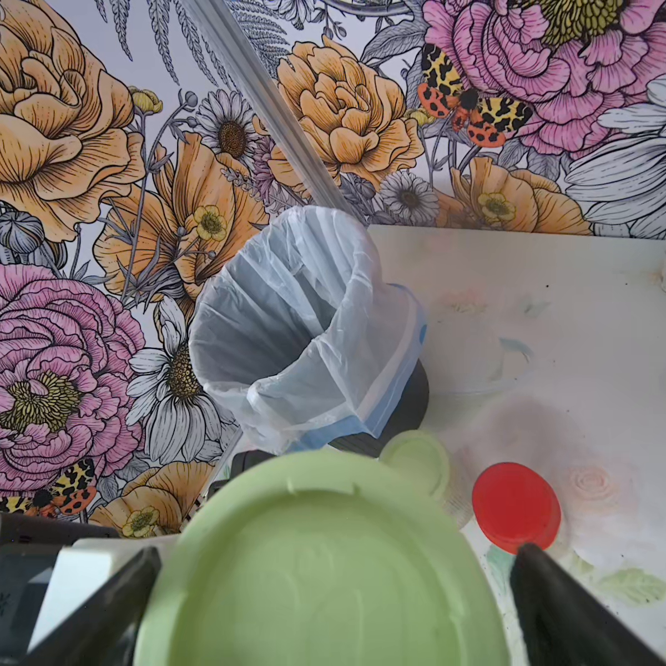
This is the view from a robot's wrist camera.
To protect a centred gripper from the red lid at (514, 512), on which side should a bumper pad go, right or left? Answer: right
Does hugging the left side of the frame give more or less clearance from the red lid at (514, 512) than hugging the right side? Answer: more
